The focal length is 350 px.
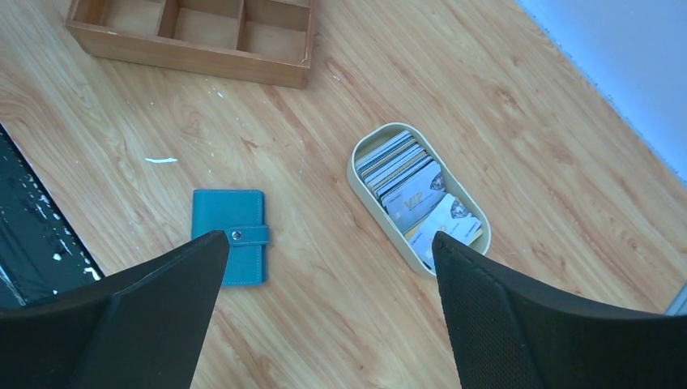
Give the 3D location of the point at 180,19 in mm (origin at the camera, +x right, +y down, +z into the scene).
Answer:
(-204, -221, 439)

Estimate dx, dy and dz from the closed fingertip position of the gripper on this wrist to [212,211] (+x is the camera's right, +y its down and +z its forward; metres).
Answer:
(-0.131, 0.001, 0.224)

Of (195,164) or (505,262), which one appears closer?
(195,164)

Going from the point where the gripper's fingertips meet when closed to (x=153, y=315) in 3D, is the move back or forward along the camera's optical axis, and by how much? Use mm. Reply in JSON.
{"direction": "back", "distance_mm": 57}

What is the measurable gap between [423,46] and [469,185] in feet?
0.708

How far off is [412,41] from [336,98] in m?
0.155

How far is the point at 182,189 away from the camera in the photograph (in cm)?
39.2

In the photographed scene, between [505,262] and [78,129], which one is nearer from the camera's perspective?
[78,129]

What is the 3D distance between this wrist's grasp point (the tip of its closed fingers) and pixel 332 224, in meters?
0.265

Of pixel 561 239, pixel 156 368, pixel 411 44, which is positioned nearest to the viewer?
pixel 156 368

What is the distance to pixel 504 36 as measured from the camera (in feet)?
1.789

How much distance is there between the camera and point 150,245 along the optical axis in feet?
1.212

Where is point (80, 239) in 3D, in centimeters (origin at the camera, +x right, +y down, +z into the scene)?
(-27.2, 4.9, 36.2)

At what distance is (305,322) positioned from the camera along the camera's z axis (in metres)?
0.379

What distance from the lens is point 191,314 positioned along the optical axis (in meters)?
0.116

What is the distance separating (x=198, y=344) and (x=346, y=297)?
28.6 centimetres

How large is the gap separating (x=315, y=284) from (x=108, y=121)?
11.88 inches

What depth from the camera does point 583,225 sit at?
1.578 feet

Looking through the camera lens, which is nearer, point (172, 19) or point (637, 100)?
point (172, 19)

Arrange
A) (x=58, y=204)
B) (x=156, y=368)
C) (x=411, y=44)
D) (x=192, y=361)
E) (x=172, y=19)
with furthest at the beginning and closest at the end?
(x=411, y=44)
(x=172, y=19)
(x=58, y=204)
(x=192, y=361)
(x=156, y=368)

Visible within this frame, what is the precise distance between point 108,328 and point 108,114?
1.337 ft

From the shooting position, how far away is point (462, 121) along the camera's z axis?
488 millimetres

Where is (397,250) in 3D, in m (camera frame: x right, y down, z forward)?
(0.069, 0.070, 0.420)

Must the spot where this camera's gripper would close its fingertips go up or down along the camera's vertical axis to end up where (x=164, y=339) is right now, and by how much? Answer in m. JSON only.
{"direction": "down", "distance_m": 0.022}

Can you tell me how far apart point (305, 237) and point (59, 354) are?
1.124 feet

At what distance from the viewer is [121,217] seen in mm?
371

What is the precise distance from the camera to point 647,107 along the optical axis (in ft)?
1.732
